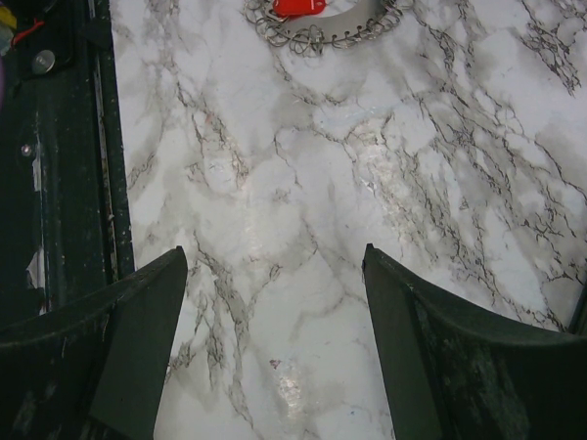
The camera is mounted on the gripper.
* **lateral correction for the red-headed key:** right
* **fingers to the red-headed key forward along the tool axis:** 289 mm
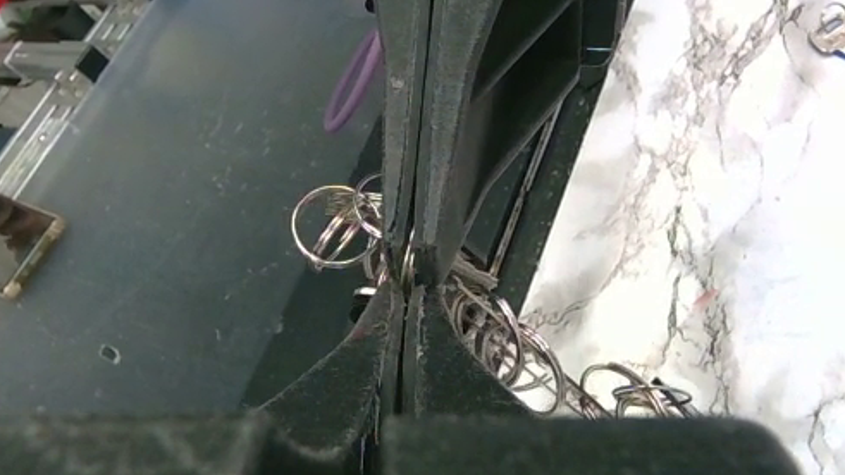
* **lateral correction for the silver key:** right
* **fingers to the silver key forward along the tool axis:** 234 mm
